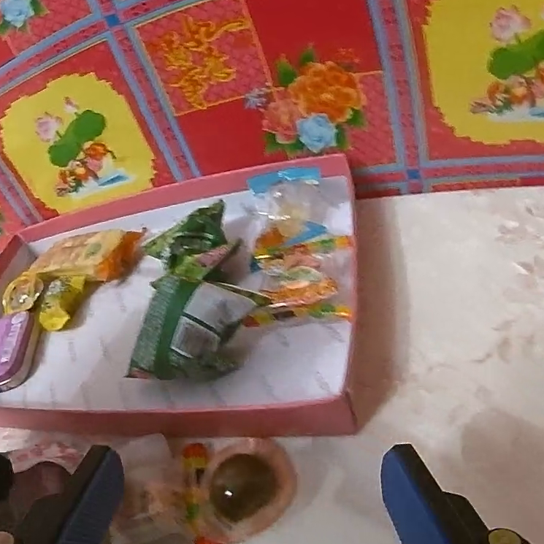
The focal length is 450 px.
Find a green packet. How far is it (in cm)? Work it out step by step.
Location: (190, 319)
Edges: (184, 378), (213, 282)
Size in pixels = sqrt((213 - 184)^2 + (378 - 282)^2) = 100 px
True size: about 4.5 cm
Depth = focal length * true size / size in pixels = 450 * 4.5 / 100 = 20.2 cm
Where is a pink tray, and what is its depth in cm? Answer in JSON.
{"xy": [291, 388], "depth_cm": 20.3}
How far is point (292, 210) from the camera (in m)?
0.247
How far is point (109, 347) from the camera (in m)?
0.258
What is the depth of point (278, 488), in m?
0.173
